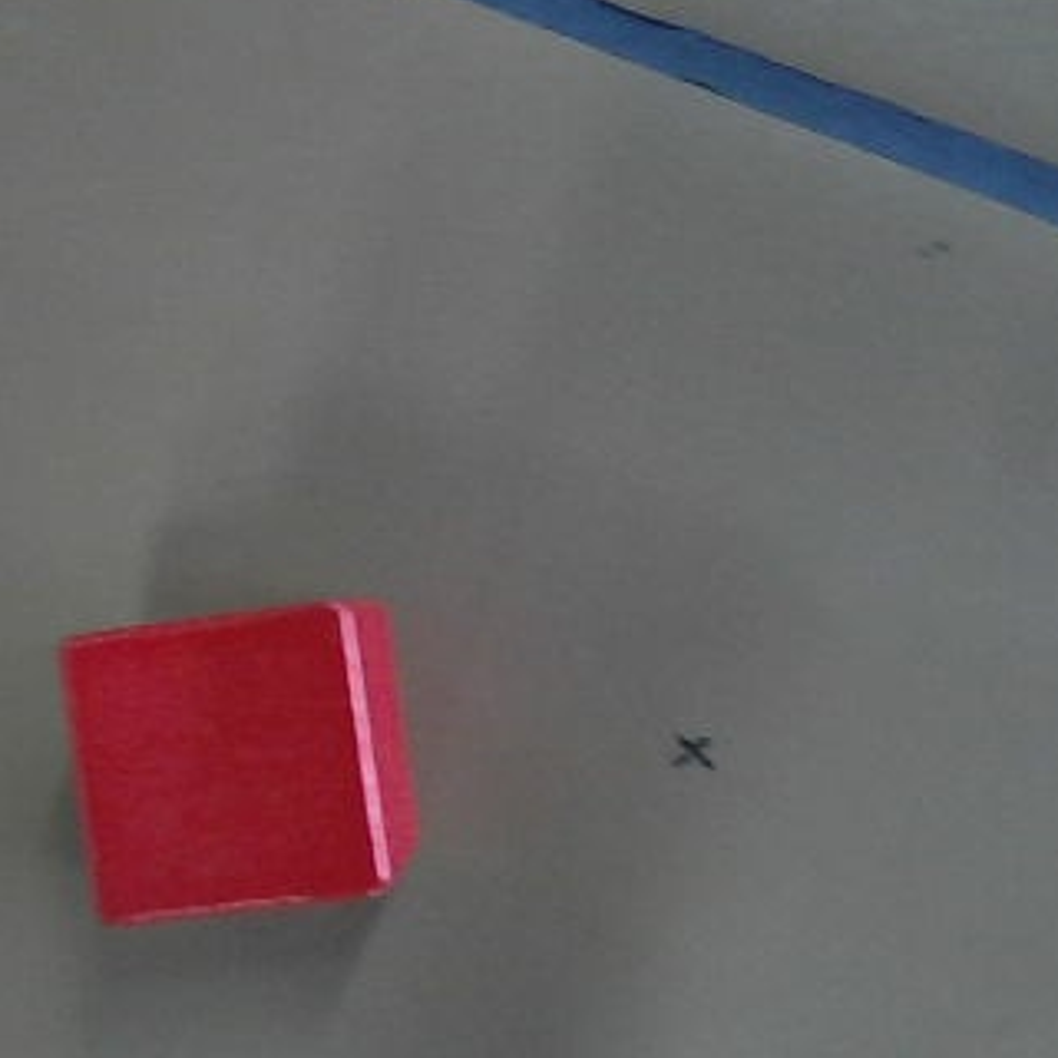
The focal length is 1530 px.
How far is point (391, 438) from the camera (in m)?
0.299
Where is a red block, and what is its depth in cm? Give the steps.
Location: (243, 742)
Endpoints: (222, 615), (260, 904)
Size in pixels = sqrt((260 - 222)**2 + (904 - 615)**2) = 291 px
Physical size ~ 4.8 cm
Depth = focal length * physical size / size in pixels = 1530 * 4.8 / 291 = 25.2 cm
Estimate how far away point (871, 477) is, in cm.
29.3
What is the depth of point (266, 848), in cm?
25.2
